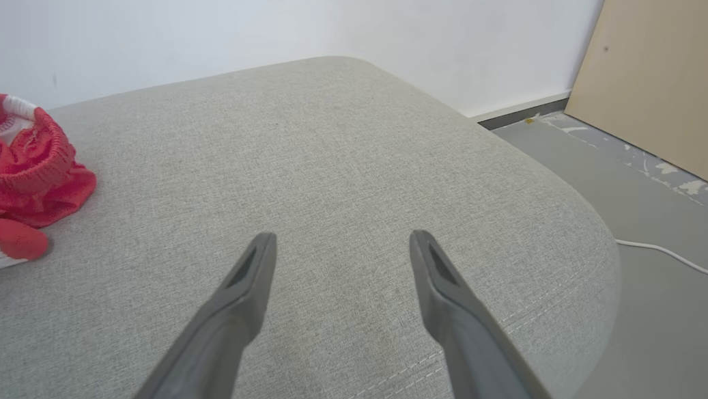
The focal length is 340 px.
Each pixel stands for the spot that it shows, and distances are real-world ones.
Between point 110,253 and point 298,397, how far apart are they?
153 mm

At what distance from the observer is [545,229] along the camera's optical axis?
0.795ft

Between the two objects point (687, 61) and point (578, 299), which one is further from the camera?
point (687, 61)

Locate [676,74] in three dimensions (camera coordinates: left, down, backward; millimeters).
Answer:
(-770, -301, -791)

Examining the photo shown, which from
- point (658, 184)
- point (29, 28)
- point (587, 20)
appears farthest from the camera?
point (587, 20)

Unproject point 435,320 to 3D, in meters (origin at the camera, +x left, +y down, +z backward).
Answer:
(-0.021, 0.031, -0.083)

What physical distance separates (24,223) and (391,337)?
9.74 inches

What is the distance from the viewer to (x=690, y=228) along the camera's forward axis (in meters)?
0.64

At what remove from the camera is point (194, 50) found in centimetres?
62.3

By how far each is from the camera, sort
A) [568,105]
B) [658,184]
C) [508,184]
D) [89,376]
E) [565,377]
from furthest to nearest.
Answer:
[568,105] → [658,184] → [508,184] → [565,377] → [89,376]

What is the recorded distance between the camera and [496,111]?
996mm

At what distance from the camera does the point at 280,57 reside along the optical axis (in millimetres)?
686

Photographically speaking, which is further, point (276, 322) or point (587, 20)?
point (587, 20)

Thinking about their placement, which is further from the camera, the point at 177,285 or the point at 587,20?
the point at 587,20

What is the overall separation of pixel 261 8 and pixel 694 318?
2.885ft

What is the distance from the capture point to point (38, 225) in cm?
22.1

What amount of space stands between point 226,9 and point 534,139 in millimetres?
828

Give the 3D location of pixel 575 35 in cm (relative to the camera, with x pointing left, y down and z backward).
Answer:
(-62.1, -45.8, -96.2)

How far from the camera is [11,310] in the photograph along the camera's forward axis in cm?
18.1

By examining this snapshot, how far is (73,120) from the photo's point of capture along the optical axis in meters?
0.35

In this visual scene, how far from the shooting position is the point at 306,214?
0.788ft

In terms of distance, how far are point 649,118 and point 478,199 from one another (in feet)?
3.04

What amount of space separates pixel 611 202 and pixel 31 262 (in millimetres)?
926
